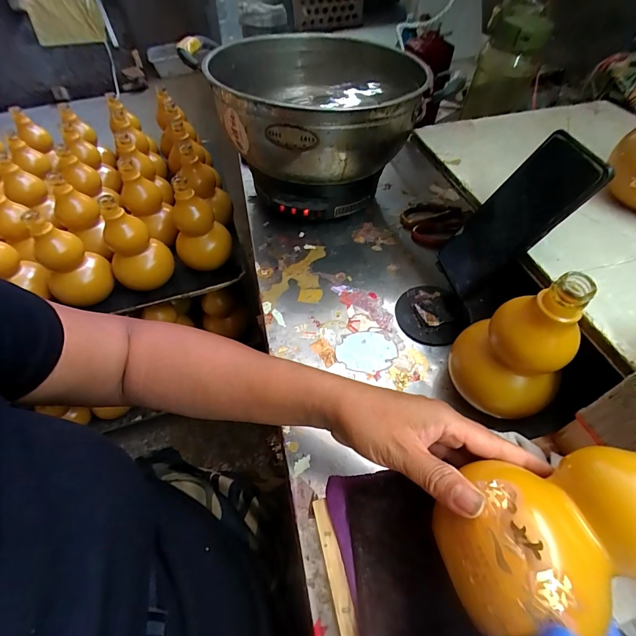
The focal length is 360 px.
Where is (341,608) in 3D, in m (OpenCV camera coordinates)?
(0.016, 0.201, 0.249)

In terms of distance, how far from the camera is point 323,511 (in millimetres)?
287

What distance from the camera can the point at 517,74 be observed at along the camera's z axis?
1.937 ft

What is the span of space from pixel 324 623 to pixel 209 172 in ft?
2.241

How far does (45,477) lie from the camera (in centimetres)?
18.7

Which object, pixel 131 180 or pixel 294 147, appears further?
pixel 131 180

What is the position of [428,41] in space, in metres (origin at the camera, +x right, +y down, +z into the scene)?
(0.205, -0.512, 0.653)

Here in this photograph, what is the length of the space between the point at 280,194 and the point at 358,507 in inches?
17.23

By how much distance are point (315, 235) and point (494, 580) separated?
0.470m

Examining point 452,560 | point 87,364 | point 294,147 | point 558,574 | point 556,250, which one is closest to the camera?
point 558,574

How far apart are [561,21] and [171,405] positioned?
1.174 metres

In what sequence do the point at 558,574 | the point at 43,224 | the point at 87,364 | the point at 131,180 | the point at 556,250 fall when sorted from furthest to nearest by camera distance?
the point at 131,180
the point at 43,224
the point at 556,250
the point at 87,364
the point at 558,574

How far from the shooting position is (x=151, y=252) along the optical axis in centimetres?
61.5

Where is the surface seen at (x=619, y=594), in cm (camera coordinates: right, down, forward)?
(21.6, 19.7, 25.3)

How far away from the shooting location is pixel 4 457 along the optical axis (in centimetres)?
17.5

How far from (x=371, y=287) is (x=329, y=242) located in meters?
0.119

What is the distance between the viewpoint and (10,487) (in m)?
0.172

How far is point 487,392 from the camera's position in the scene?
13.63 inches

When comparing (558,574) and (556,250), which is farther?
(556,250)

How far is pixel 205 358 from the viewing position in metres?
0.310

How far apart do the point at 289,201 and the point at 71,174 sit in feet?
1.530

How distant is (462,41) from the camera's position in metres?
0.902
